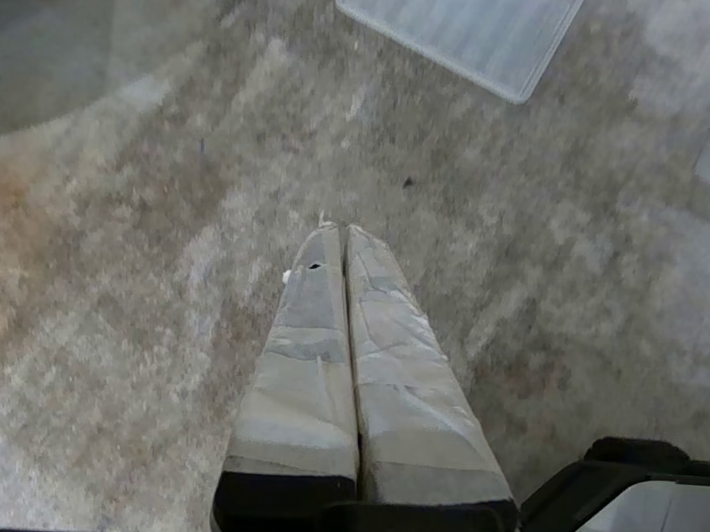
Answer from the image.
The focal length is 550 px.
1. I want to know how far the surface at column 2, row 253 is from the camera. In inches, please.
23.1
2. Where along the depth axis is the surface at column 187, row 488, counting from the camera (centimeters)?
56.7
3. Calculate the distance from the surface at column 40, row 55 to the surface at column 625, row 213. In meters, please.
0.731
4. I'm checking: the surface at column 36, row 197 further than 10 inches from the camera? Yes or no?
yes
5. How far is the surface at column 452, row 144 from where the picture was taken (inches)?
26.3
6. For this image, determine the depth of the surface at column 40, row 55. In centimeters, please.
63.2
